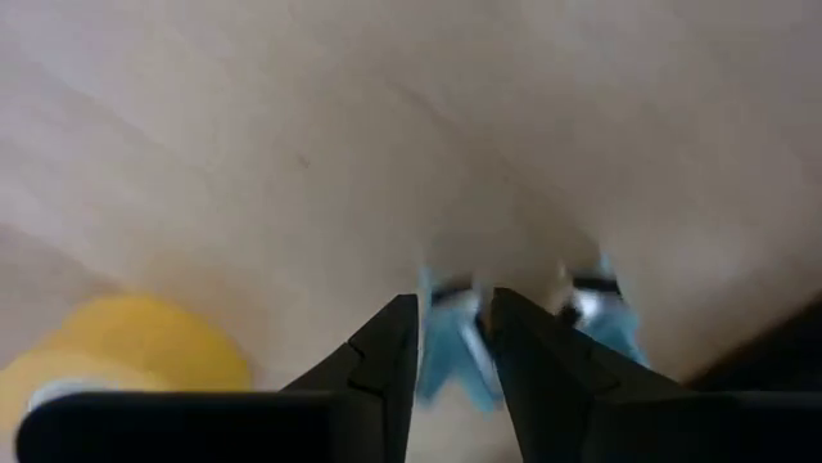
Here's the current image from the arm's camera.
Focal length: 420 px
**Question:** What lateral correction lines the TCP up with the yellow tape at (117,347)?
**Answer:** left by 0.088m

**Question:** How far into the scene is the yellow tape at (117,347), counting from the camera?
**Answer:** approx. 0.107m

